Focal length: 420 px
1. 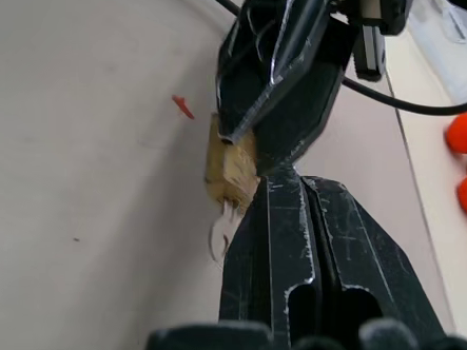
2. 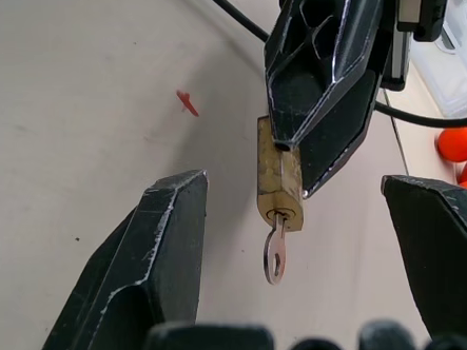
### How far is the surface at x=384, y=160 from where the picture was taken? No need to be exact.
Approximately 319 millimeters

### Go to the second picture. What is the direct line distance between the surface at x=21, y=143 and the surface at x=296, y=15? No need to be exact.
Approximately 105 millimeters

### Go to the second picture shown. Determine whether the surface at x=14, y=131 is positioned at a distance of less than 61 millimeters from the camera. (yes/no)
No

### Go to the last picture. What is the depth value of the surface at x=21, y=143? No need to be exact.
Approximately 150 millimeters

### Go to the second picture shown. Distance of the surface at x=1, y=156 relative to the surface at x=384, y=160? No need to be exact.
Approximately 262 millimeters

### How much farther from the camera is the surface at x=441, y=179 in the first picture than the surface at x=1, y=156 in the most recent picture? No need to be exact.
210 millimeters

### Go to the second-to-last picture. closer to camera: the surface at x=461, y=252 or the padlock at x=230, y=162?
The padlock at x=230, y=162

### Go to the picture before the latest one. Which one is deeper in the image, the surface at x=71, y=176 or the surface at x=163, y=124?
The surface at x=163, y=124

